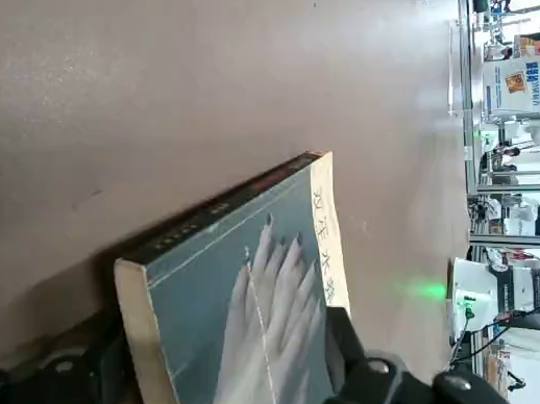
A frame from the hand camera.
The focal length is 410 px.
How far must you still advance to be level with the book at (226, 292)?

Approximately 1 cm

